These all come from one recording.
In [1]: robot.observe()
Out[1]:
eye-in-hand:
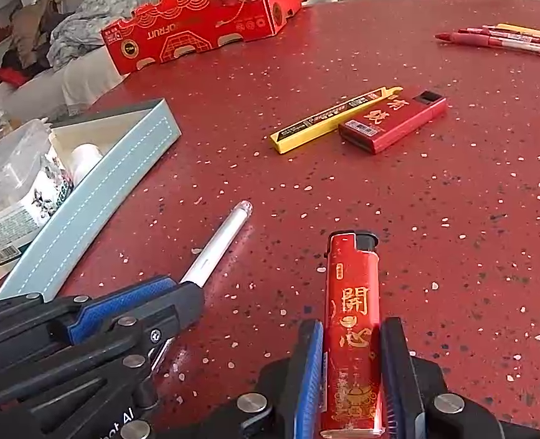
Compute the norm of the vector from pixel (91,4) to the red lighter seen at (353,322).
2363mm
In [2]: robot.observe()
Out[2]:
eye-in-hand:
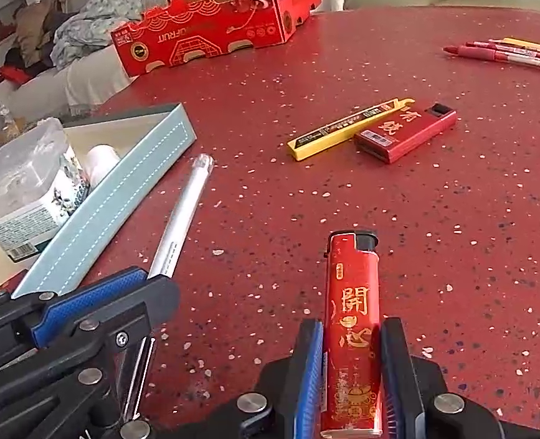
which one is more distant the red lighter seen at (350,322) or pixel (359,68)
pixel (359,68)
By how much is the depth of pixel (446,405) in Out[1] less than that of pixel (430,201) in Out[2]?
122mm
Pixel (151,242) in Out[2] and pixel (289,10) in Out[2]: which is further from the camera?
pixel (289,10) in Out[2]
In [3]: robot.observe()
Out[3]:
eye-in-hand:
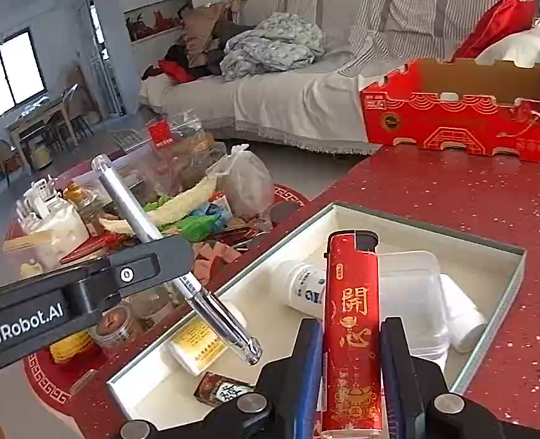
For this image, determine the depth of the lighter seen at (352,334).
117mm
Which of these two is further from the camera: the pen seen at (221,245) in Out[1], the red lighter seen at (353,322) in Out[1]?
the pen
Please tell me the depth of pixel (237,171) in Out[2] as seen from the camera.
268mm
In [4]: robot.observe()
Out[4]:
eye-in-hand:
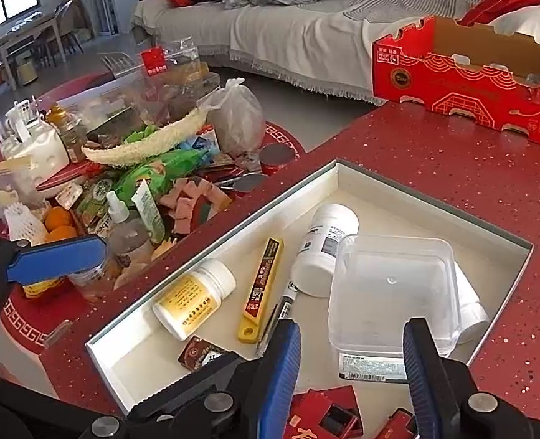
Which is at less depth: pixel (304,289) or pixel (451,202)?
pixel (304,289)
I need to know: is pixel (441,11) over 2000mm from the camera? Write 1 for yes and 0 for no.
0
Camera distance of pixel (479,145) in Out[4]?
422mm
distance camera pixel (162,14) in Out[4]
2278mm
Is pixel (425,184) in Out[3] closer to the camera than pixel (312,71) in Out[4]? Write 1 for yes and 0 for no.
1
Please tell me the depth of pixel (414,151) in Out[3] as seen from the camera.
537mm
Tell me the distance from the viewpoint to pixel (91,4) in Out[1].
1791mm
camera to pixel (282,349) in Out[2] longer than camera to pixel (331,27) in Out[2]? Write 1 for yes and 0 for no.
0
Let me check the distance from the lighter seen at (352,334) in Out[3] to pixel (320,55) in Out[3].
2034mm
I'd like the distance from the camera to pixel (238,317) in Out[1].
164mm
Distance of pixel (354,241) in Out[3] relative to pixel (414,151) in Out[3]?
451mm
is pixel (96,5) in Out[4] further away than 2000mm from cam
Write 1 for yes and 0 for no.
1
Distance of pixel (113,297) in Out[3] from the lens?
128mm
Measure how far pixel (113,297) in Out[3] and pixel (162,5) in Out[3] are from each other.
4982mm
